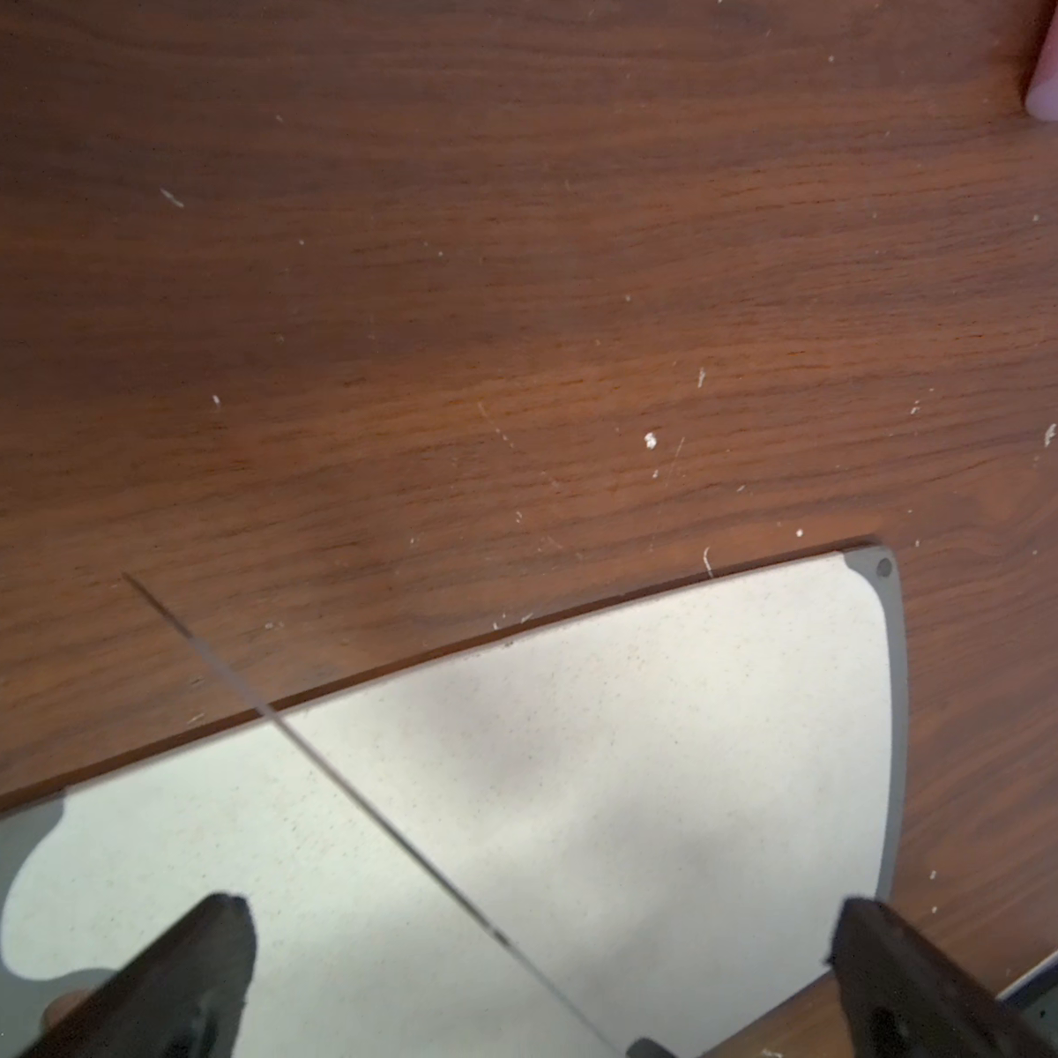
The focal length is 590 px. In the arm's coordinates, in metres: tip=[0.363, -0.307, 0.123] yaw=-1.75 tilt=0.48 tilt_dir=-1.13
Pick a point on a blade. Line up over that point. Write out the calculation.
Blade: at (237, 685)
Going straight down, the gripper lands at: (415, 673)
Error right in the image: about -0.050 m
Error up in the image: about 0.003 m
Image right, in the arm's axes = (cos(yaw), sin(yaw)) = (cos(-1.75), sin(-1.75)) = (-0.178, -0.984)
Image up, in the arm's axes = (-sin(yaw), cos(yaw)) = (0.984, -0.178)
Move = error right * image right + error up * image up = -0.050 * (-0.178, -0.984) + 0.003 * (0.984, -0.178) = (0.012, 0.049) m
Target = tip + move = (0.363, -0.307) + (0.012, 0.049) = (0.375, -0.258) m
Length of the move = sqrt(0.012^2 + 0.049^2) = 0.050 m
Lined up already (within 0.02 m)? 0.050 >= 0.02, so no
